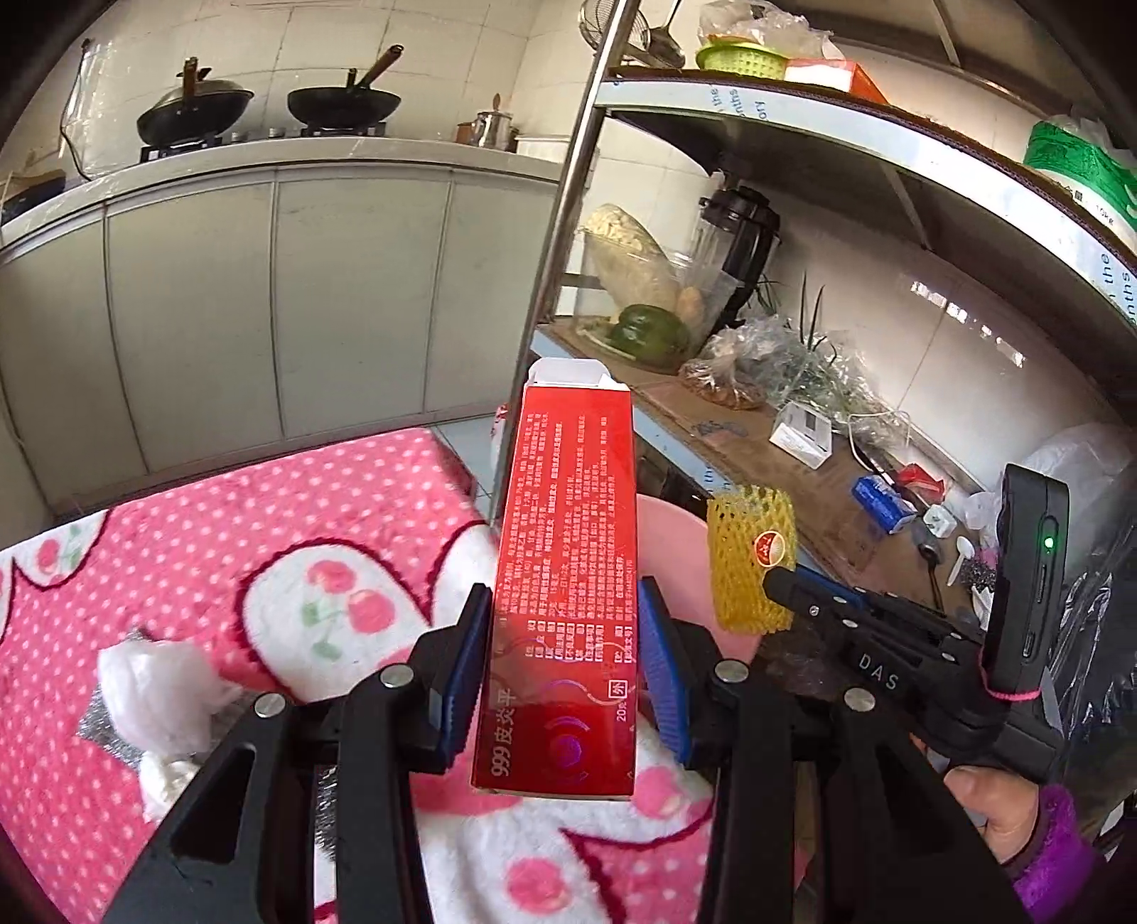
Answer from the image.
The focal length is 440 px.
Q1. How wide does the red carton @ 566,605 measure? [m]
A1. Edge to edge, the red carton @ 566,605 spans 0.039 m.

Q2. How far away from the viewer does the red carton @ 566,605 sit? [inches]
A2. The camera sees the red carton @ 566,605 at a depth of 4.5 in.

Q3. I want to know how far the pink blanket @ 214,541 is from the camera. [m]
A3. The pink blanket @ 214,541 has a depth from the camera of 0.234 m.

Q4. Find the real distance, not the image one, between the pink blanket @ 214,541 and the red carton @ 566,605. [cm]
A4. The distance of the pink blanket @ 214,541 from the red carton @ 566,605 is about 27.5 cm.

